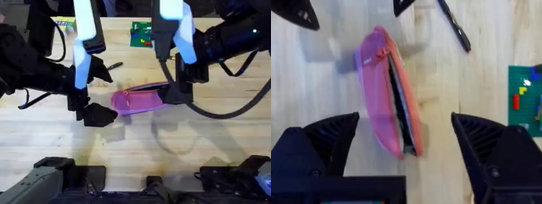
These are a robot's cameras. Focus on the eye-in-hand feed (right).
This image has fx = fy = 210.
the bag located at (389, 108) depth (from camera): 31.9 centimeters
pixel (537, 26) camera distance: 47.8 centimeters
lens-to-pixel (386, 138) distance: 33.7 centimeters
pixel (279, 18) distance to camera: 35.5 centimeters
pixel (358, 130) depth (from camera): 38.5 centimeters
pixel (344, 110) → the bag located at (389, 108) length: 10.6 centimeters
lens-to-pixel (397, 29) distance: 40.3 centimeters
